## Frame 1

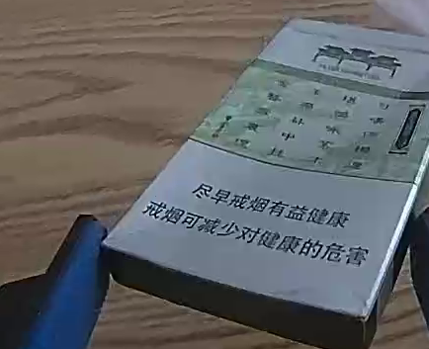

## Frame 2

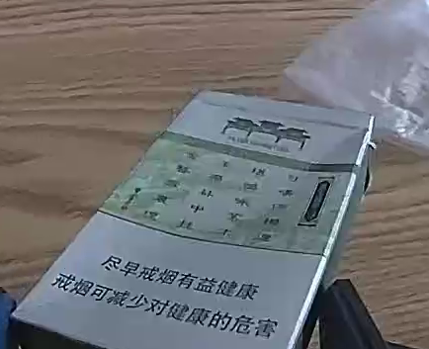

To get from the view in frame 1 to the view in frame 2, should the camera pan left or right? Right
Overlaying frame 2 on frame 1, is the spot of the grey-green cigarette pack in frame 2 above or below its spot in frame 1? Below
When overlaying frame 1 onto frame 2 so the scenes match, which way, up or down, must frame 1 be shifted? Down
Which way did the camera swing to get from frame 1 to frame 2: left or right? Right
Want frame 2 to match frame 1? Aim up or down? Down
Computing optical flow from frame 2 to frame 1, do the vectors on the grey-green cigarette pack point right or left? Right
